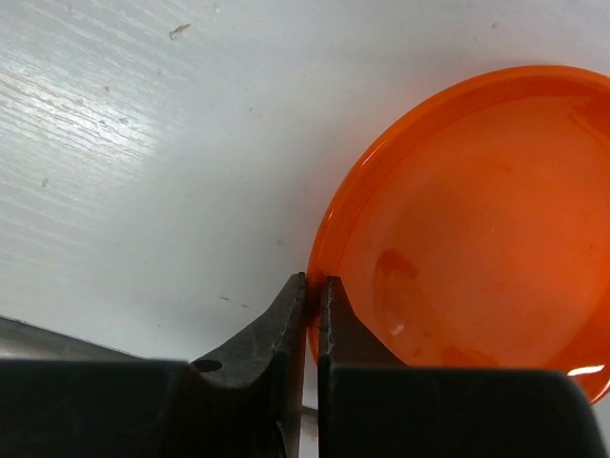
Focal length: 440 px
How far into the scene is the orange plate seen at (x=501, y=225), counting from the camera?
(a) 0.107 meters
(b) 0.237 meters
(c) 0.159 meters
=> c
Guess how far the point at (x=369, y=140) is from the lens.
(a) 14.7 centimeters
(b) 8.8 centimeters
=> a
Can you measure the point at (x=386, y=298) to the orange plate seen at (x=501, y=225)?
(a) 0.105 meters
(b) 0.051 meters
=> b
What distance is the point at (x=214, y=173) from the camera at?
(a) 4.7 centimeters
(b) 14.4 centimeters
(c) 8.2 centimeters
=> b
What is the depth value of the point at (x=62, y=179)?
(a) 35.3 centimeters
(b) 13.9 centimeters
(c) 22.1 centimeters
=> b
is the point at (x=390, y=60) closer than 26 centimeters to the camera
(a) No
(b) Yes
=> b
